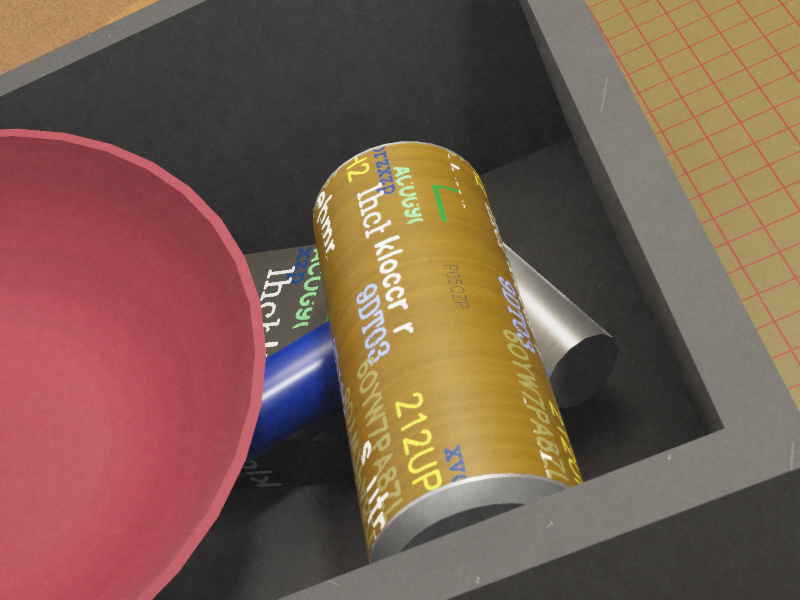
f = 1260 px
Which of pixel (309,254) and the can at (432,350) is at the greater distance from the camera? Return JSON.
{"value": "pixel (309,254)"}
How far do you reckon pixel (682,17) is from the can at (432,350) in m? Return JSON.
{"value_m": 0.266}
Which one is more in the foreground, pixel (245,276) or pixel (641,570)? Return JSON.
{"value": "pixel (641,570)"}
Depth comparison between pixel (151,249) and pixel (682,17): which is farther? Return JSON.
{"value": "pixel (682,17)"}
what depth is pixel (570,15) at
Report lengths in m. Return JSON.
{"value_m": 0.339}
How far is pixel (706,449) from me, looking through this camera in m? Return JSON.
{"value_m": 0.238}
